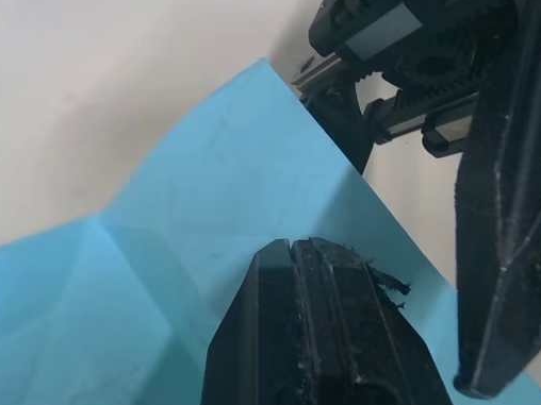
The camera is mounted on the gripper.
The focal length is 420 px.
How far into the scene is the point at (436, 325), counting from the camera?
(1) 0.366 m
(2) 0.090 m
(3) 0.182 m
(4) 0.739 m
2

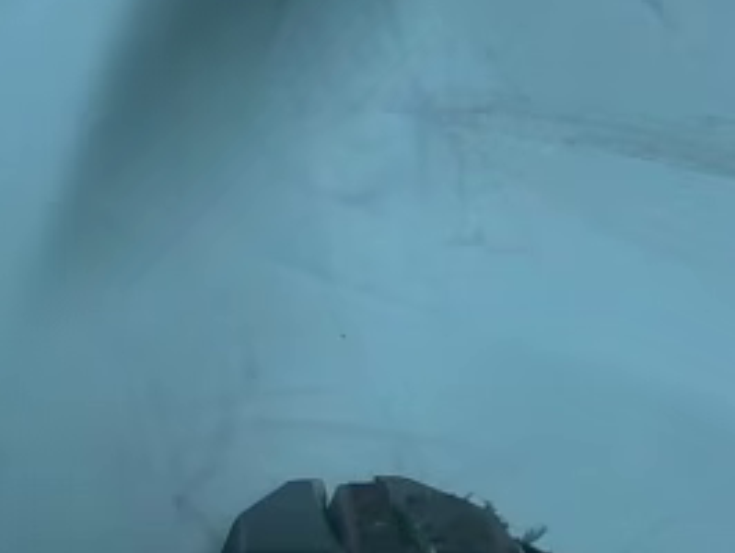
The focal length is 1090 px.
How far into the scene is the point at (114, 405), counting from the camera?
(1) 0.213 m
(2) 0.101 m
2

